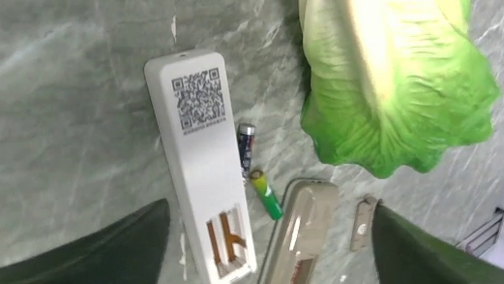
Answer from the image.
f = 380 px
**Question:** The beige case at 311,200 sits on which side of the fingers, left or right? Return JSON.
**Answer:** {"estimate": "right"}

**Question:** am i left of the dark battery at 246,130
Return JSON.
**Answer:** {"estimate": false}

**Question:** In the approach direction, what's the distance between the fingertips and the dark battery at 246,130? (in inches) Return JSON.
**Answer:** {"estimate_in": 3.2}

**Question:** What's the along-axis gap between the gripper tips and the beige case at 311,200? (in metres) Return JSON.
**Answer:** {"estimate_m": 0.075}

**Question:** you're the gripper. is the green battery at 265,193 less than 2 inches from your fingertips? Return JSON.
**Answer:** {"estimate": false}

